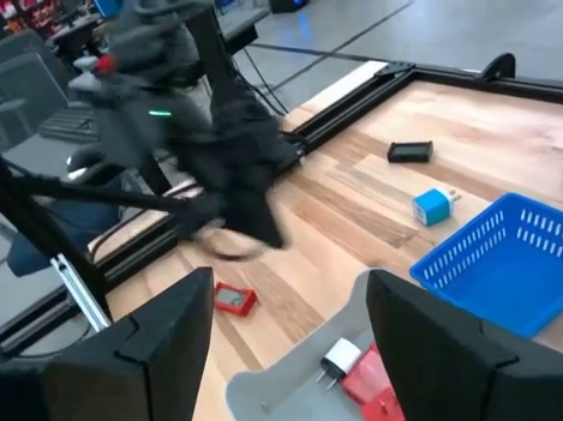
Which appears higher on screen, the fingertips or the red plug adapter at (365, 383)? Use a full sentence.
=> The fingertips are higher in the photo.
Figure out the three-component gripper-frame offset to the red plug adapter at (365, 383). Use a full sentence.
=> To land the fingertips on the red plug adapter at (365, 383), translate the gripper 9.4 cm to the right, 22.1 cm down and 19.5 cm forward.
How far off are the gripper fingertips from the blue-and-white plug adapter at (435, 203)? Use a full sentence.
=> The Euclidean distance from the gripper fingertips to the blue-and-white plug adapter at (435, 203) is 44.0 cm.
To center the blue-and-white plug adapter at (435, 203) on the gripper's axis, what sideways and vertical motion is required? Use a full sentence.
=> In the gripper frame, pointing the fingers straight at the blue-and-white plug adapter at (435, 203) calls for a shift of 21.7 cm to the right and 9.8 cm down.
